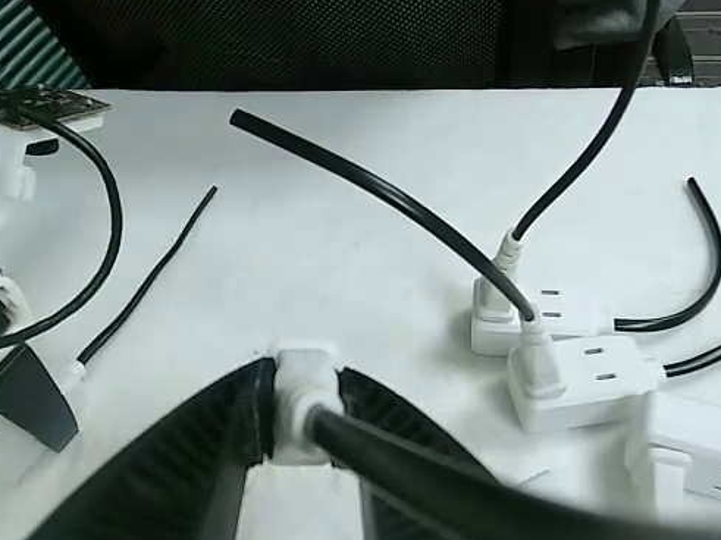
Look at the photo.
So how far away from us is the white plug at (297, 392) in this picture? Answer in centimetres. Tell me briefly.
12.5 centimeters from the camera.

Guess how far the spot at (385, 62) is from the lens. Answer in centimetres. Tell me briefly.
Roughly 53.2 centimeters.

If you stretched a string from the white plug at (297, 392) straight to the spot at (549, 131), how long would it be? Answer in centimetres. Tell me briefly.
Looks like 29.8 centimeters.

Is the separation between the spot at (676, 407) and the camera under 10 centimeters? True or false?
False

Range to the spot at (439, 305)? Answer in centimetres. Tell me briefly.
Its depth is about 30.2 centimeters.

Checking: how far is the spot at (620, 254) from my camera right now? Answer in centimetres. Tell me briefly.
Approximately 31.4 centimeters.

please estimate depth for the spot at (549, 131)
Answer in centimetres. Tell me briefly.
The depth is 37.9 centimeters.

